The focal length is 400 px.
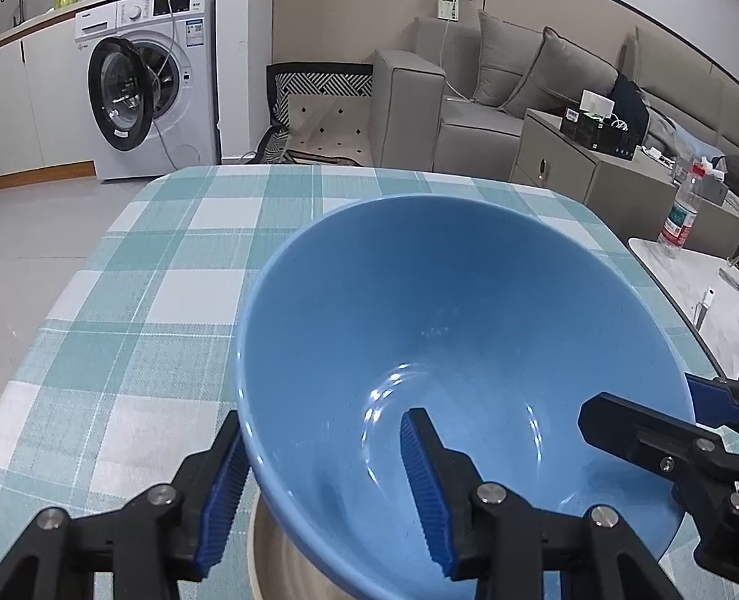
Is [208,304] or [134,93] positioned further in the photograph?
[134,93]

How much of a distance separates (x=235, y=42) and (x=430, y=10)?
3.265 feet

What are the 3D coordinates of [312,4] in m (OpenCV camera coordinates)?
(-0.235, -1.465, 1.525)

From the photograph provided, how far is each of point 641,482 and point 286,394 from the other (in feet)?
0.461

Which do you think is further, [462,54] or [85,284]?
[462,54]

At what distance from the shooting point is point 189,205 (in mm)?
437

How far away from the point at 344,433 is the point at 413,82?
4.118 ft

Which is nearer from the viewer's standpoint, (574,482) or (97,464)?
(574,482)

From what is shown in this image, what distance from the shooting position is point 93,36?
1013 millimetres

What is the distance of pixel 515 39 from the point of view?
140.0 cm

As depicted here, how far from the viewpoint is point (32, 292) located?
0.914 m

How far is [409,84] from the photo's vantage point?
1142mm

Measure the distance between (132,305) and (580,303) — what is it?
1.086 ft

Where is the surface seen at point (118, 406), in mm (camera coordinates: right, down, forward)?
(-169, 72, 220)

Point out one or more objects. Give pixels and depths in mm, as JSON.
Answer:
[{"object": "blue bowl", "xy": [460, 377], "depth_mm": 190}]

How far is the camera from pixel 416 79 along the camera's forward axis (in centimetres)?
112.9

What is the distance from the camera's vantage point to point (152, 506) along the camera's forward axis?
0.064 m

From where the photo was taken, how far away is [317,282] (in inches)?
5.89
